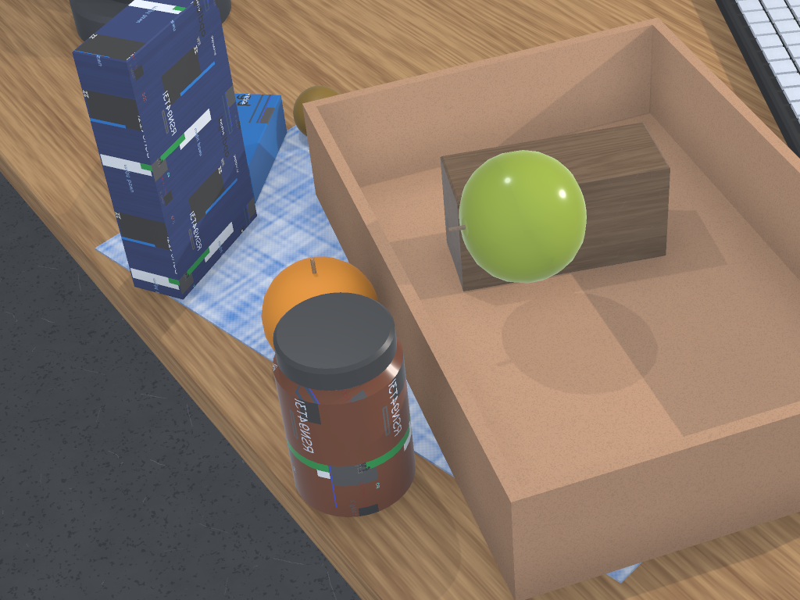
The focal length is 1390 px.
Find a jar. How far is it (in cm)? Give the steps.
Position in the image: (344, 404)
Edge pixels: (328, 293), (360, 516)
Span in the image = sqrt((360 - 328)^2 + (516 - 293)^2) = 225 px
Physical span ≈ 12.1 cm
Distance = focal length * physical span / span in the image = 1390 * 12.1 / 225 = 74.8 cm
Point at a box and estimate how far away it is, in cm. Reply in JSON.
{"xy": [168, 138], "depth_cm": 84.4}
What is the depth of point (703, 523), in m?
0.707
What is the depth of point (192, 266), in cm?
90.3
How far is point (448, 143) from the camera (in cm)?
98.0
